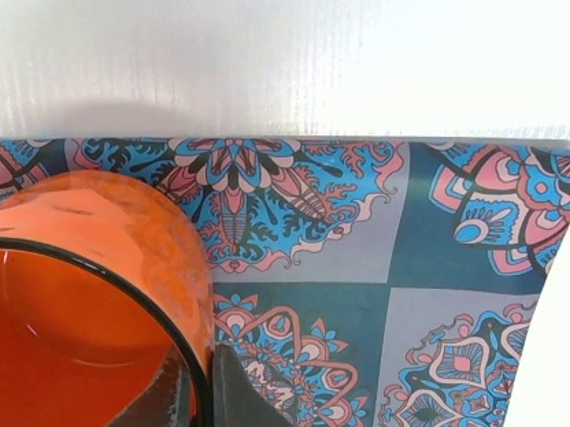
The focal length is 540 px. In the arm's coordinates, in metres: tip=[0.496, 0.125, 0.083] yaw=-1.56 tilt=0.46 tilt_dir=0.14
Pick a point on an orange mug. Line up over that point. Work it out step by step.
Orange mug: at (29, 325)
Where the gripper would land: (214, 275)
Error right in the image ~ -0.068 m
Error up in the image ~ -0.016 m
Image right, in the arm's axes = (cos(yaw), sin(yaw)) = (cos(-1.56), sin(-1.56)) = (0.011, -1.000)
Image up, in the arm's axes = (-sin(yaw), cos(yaw)) = (1.000, 0.011)
Move = error right * image right + error up * image up = -0.068 * (0.011, -1.000) + (-0.016) * (1.000, 0.011) = (-0.017, 0.068) m
Goal = tip + move = (0.496, 0.125) + (-0.017, 0.068) = (0.479, 0.193) m
Distance to move = sqrt((-0.017)**2 + 0.068**2) = 0.070 m
Lined up before moving (within 0.02 m)? 0.070 >= 0.02, so no
